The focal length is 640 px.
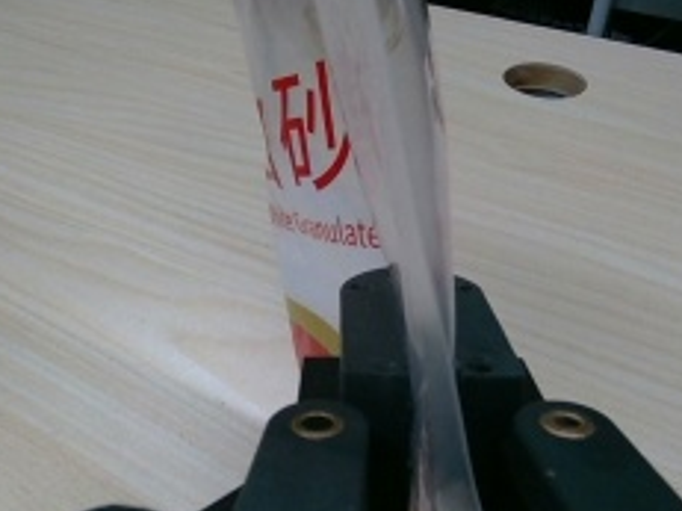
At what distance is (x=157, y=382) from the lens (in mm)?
216

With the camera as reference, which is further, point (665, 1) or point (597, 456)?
point (665, 1)

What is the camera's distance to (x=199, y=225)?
0.927 feet

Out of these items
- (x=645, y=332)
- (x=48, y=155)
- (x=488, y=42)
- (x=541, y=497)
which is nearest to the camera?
(x=541, y=497)

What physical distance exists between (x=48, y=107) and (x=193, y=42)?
112 mm

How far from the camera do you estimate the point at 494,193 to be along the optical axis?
299 mm

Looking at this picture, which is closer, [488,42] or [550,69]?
[550,69]

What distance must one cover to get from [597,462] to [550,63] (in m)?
0.39

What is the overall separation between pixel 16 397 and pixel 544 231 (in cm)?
21.4

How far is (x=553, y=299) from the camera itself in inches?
9.64

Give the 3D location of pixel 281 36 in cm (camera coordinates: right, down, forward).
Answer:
(-1.1, -4.0, 11.9)

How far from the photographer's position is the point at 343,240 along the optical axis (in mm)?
129

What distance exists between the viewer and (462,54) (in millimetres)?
418

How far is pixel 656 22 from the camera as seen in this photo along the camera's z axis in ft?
5.18

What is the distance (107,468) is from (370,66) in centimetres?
15.9

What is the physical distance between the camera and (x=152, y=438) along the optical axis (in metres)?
0.20

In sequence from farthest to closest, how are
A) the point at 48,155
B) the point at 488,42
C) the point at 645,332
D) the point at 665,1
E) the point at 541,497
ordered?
the point at 665,1 → the point at 488,42 → the point at 48,155 → the point at 645,332 → the point at 541,497

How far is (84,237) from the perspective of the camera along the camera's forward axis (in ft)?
0.91

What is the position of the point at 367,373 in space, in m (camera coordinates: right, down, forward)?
(0.003, 0.014, 0.078)

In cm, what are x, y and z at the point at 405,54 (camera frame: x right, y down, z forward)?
(0.8, -2.5, 8.0)

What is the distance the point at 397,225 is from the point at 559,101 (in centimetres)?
32.0

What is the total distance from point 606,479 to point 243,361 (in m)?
0.17
